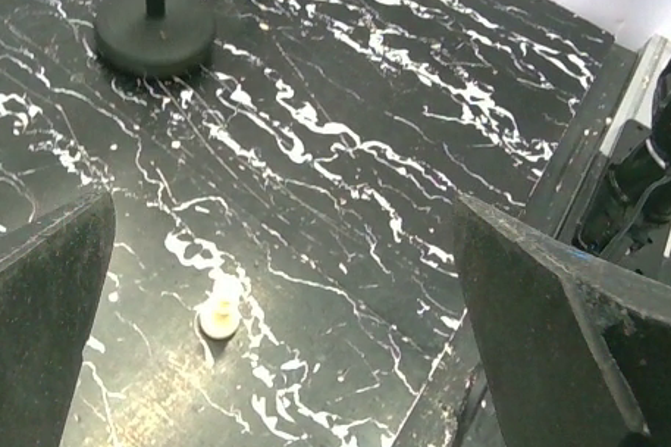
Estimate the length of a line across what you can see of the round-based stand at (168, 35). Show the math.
Actual size ≈ 10.3 cm
Opposite edges: (97, 20), (212, 45)
Size in the image = sqrt((212 - 97)^2 + (45 - 20)^2) = 118 px
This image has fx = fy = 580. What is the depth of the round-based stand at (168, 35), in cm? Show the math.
Distance from the camera = focal length * actual size / size in the image = 580 * 10.3 / 118 = 50.6 cm
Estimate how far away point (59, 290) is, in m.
0.115
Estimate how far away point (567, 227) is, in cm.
50.0
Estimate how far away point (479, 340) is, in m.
0.130
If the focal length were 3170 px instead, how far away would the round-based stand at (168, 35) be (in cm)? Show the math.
Distance from the camera = focal length * actual size / size in the image = 3170 * 10.3 / 118 = 276.7 cm
